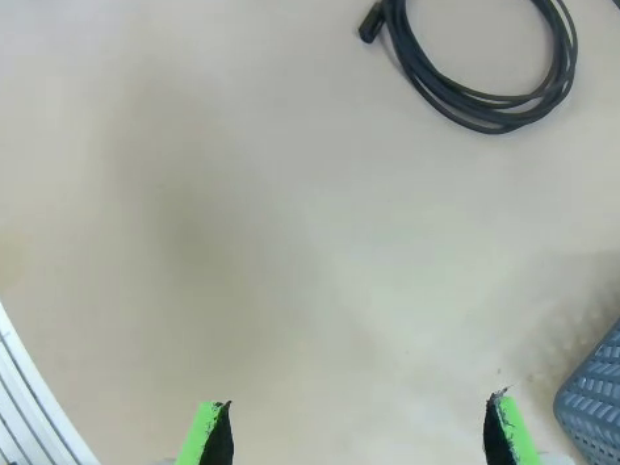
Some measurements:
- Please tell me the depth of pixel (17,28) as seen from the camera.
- Roughly 13.4 inches
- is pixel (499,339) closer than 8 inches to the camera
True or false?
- False
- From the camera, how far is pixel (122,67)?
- Roughly 13.2 inches
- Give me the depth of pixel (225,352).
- Roughly 12.1 inches
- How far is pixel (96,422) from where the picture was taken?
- Roughly 11.7 inches
